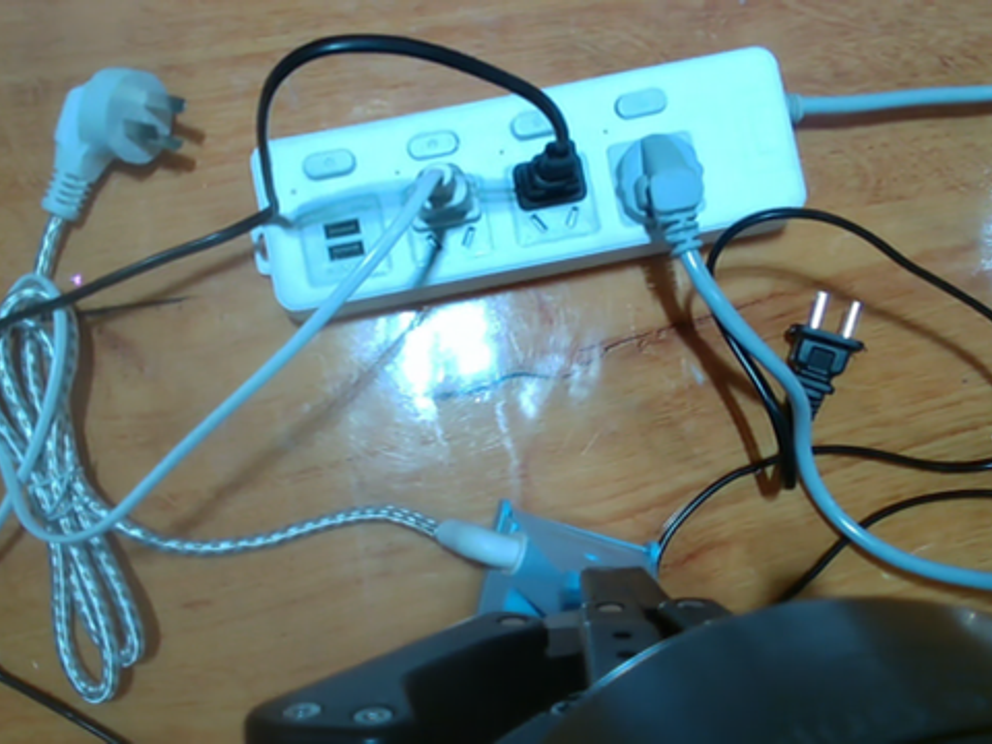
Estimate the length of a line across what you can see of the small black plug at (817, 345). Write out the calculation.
Real size ≈ 2.6 cm
Endpoints: (791, 328), (846, 365)
Size in the image = √((846 − 791)² + (365 − 328)²) = 66 px
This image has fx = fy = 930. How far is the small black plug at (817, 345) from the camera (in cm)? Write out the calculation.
Distance from the camera = focal length × real size / size in the image = 930 × 2.6 / 66 = 36.6 cm
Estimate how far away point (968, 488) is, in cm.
38.9
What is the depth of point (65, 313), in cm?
37.6
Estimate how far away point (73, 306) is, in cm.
39.7
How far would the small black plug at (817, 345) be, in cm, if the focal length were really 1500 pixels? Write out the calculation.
Distance from the camera = focal length × real size / size in the image = 1500 × 2.6 / 66 = 59.1 cm
